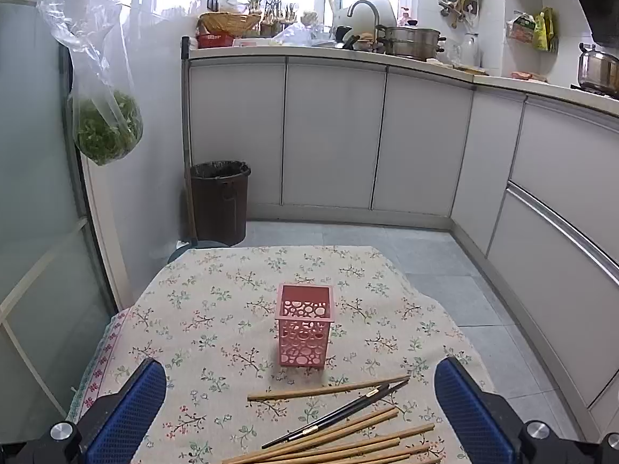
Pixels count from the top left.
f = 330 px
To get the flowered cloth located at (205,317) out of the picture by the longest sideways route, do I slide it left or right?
Right.
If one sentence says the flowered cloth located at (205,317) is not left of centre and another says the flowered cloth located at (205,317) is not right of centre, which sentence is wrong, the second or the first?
The first.
